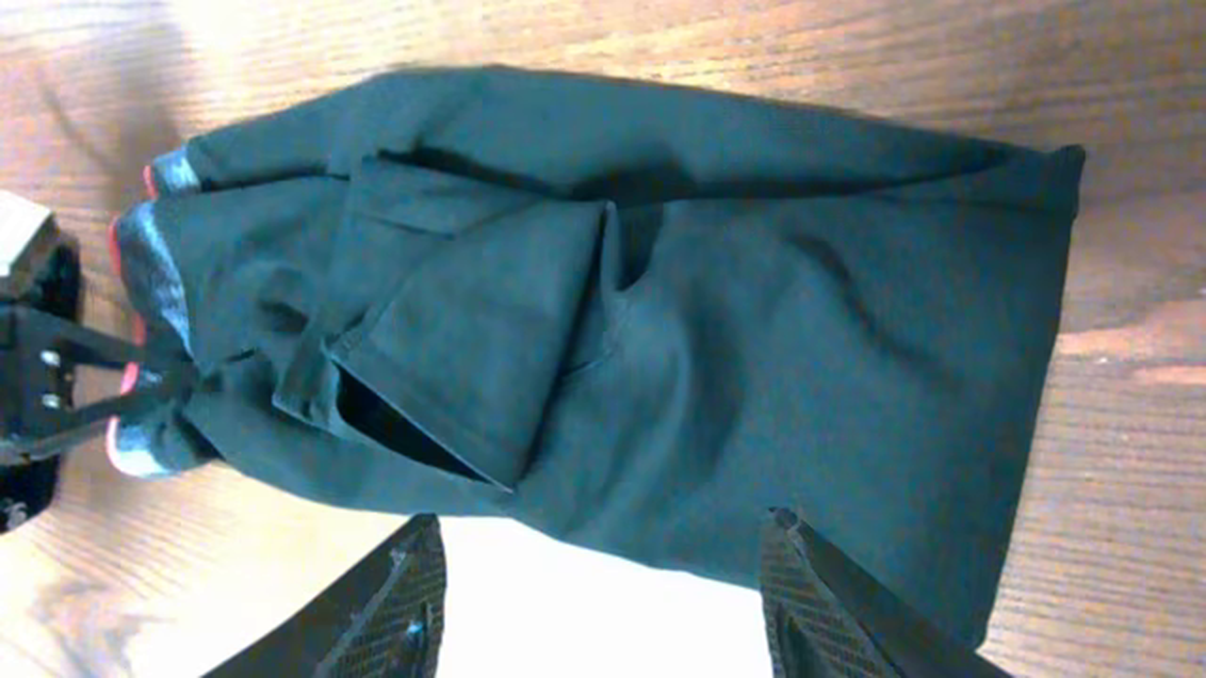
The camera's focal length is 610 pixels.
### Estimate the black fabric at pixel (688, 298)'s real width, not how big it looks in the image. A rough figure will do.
Approximately 18 cm.

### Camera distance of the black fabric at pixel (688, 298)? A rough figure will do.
Approximately 22 cm.

